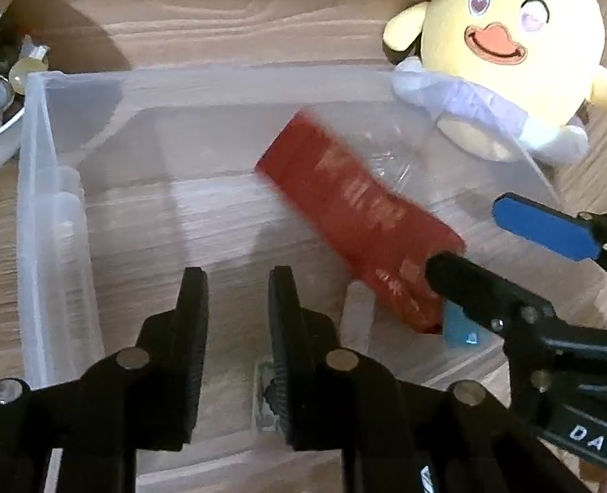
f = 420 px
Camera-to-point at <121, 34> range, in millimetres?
227
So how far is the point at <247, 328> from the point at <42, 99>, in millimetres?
137
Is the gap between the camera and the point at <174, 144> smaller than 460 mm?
Yes
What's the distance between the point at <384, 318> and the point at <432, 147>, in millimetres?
139
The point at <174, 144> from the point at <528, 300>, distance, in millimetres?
175
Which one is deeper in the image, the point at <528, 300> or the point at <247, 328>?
point at <247, 328>
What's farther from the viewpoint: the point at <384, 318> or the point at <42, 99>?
point at <384, 318>
